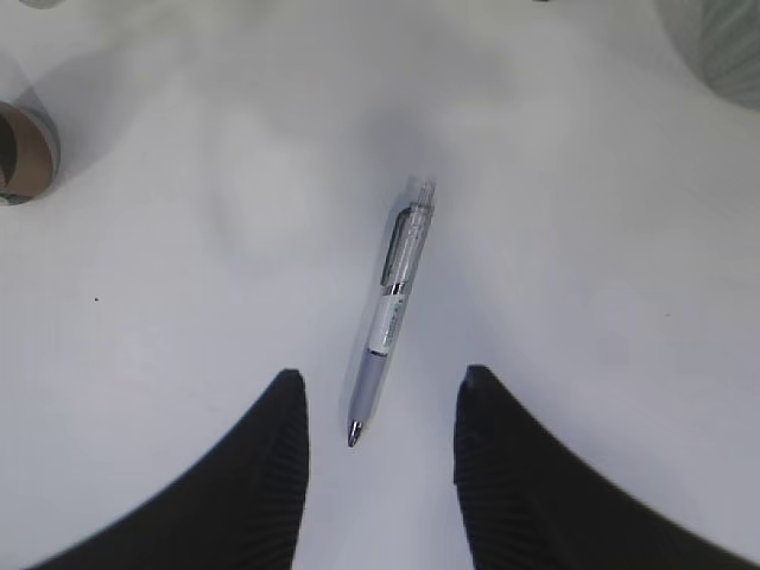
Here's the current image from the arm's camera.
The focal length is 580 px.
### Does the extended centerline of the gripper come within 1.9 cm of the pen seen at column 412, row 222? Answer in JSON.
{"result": false}

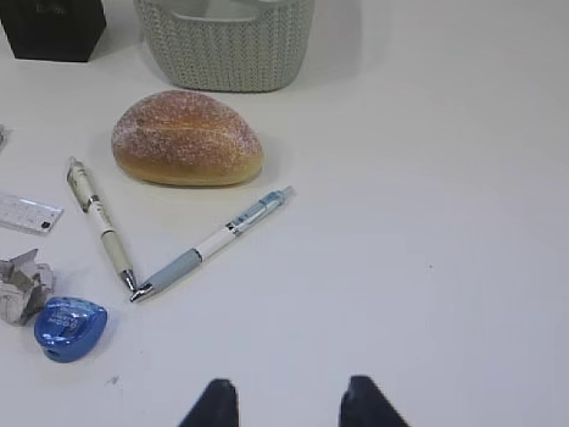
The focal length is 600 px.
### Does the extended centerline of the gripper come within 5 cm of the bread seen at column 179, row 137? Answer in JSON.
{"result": false}

